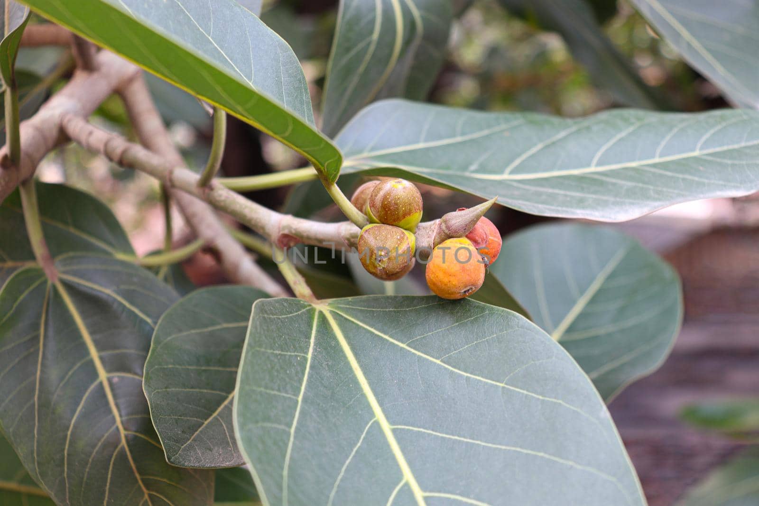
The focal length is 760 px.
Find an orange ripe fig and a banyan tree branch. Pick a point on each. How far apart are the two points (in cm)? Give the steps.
Orange ripe fig: pixel (455, 269), depth ≈ 19.9 cm
Banyan tree branch: pixel (251, 209), depth ≈ 22.7 cm
Offset across the image ≈ 6.0 cm
Depth offset = 22.7 - 19.9 = 2.8 cm
Total distance = √(offset across the image² + depth offset²) = √(6.0² + 2.8²) = 6.6 cm
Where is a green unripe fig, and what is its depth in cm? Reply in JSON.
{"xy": [386, 251], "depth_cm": 19.5}
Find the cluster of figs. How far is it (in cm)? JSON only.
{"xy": [399, 240], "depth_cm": 19.7}
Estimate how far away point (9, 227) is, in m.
0.260
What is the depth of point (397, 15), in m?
0.314
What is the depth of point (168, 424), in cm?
20.8
